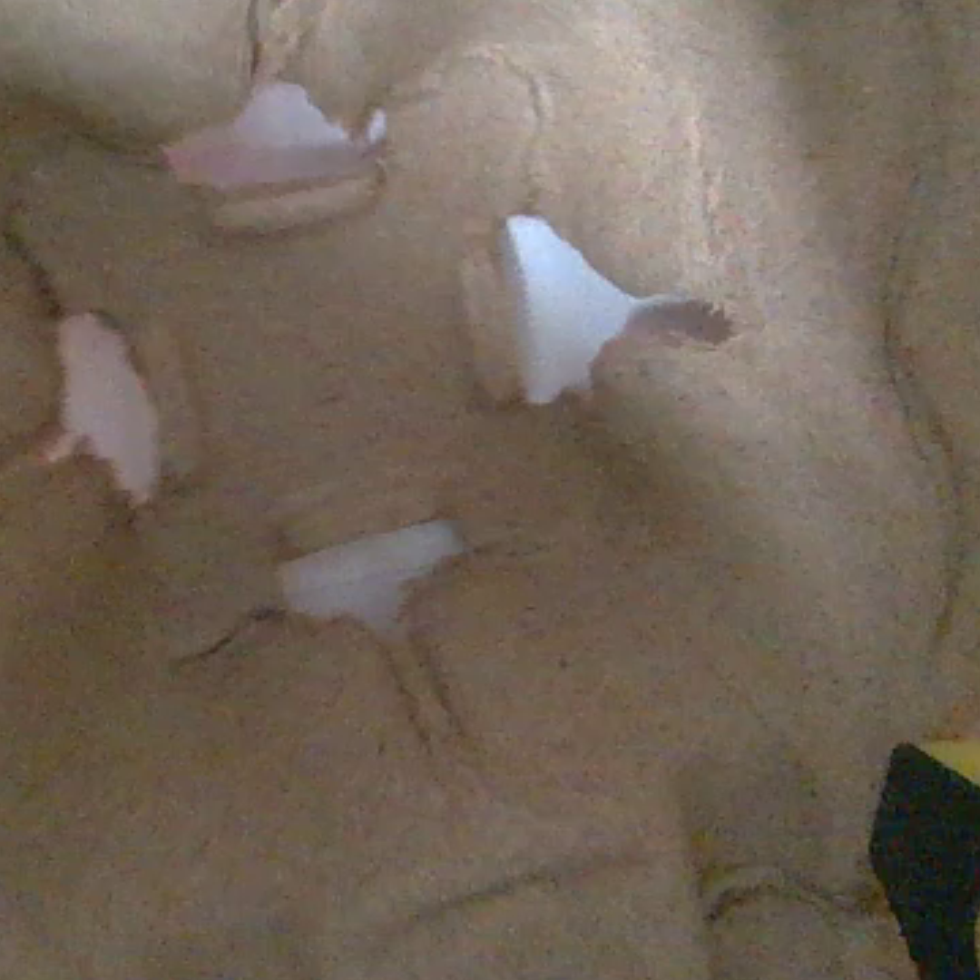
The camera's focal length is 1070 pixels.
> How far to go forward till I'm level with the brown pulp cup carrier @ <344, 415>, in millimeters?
36
